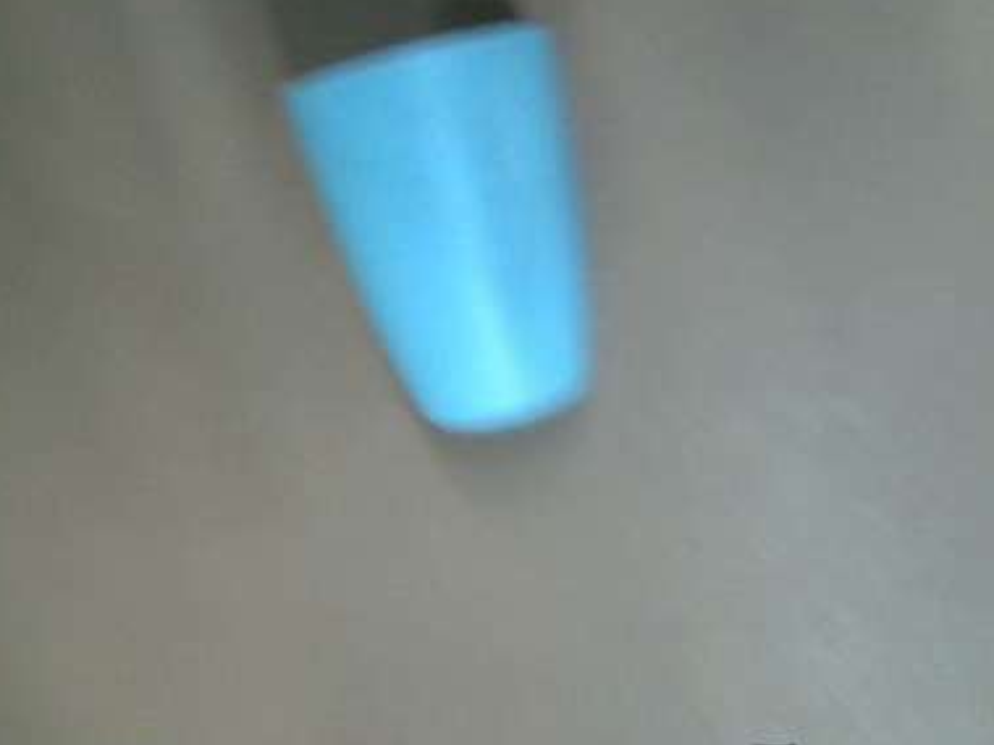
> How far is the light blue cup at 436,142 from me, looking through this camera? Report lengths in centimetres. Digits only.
26.2
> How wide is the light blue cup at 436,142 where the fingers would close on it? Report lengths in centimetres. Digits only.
6.8
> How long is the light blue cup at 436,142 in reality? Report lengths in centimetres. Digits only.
10.9
